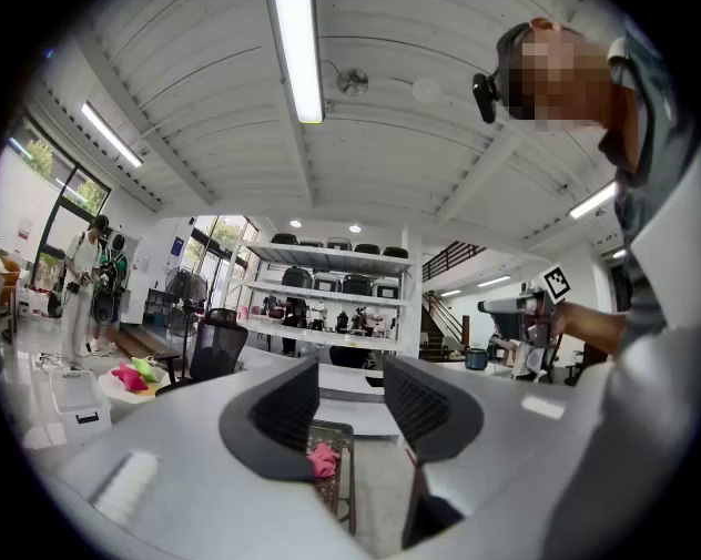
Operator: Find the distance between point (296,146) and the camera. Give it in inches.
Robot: 51in.
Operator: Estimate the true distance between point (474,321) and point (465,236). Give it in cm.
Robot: 437cm.
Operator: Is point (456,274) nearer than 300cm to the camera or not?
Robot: No.
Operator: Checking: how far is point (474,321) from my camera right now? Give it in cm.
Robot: 511cm.
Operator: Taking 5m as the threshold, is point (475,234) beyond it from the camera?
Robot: No.
